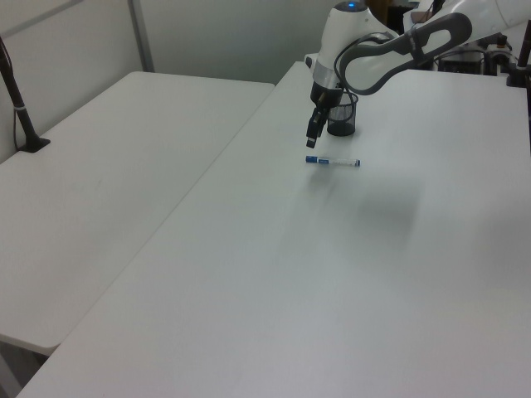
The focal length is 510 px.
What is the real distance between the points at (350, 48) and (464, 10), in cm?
24.9
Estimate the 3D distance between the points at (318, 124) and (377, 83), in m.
0.216
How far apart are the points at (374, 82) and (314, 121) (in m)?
0.218
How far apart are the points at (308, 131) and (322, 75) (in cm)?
14.2
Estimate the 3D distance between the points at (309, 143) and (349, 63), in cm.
29.7
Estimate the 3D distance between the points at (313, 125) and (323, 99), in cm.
6.6
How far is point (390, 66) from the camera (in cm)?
97.6
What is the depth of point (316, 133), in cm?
121.2
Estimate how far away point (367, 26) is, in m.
1.052
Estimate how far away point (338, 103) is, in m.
1.194
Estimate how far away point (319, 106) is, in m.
1.190
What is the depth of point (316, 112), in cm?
120.2
